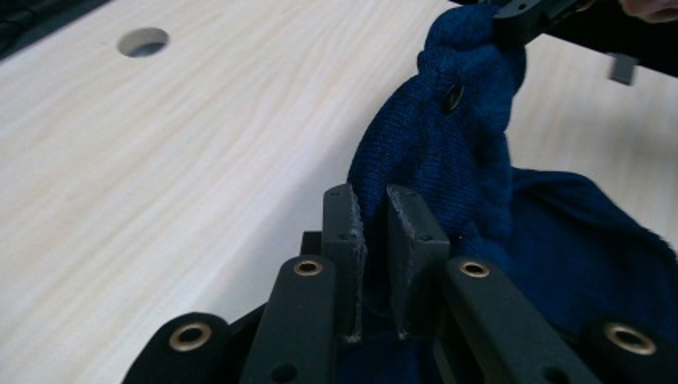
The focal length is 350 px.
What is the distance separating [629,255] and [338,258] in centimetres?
25.7

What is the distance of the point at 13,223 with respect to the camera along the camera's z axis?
0.244 meters

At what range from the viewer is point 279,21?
377mm

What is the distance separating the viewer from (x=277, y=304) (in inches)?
2.36

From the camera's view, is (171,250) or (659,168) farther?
(659,168)

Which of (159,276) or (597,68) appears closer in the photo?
(159,276)

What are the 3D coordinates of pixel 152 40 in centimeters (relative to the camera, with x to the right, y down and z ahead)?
(-20.3, -16.5, 37.5)

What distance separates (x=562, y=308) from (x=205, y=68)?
354 millimetres

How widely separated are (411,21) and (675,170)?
0.280 m

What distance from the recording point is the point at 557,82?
0.342 meters

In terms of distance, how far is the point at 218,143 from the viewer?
0.286 meters

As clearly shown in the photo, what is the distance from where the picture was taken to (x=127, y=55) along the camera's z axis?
1.169 ft

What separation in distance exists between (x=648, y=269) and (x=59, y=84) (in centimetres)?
49.5

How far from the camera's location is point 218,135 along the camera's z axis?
290 millimetres

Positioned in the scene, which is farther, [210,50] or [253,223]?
[210,50]

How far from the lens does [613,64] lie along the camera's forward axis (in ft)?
1.174

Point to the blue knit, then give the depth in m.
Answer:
(448, 151), 0.112 m

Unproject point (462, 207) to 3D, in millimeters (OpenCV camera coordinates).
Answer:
(40, 5, 111)
